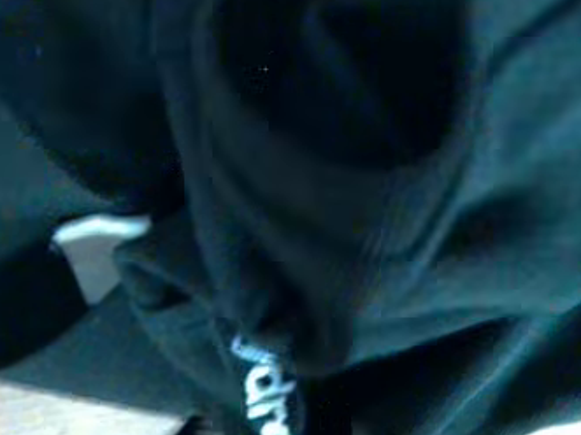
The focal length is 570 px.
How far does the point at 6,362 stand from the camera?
0.518 feet

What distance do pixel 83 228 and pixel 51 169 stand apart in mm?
19

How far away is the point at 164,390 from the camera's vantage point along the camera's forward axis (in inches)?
6.61

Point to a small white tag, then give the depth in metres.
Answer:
(97, 232), 0.151 metres

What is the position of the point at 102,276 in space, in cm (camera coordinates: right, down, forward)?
(-5.3, 1.7, 15.8)

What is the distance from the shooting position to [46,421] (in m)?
0.19

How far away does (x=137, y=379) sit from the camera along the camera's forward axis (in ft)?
0.54

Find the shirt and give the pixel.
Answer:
[499,188]

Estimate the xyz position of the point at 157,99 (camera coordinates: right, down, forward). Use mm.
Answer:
(-33, -29, 139)

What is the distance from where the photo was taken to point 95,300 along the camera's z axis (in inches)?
6.31

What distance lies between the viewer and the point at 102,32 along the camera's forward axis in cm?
13.2

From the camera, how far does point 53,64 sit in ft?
0.44

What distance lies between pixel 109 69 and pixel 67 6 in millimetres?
16

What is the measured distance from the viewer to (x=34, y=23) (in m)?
0.13

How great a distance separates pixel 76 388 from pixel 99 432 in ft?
0.12
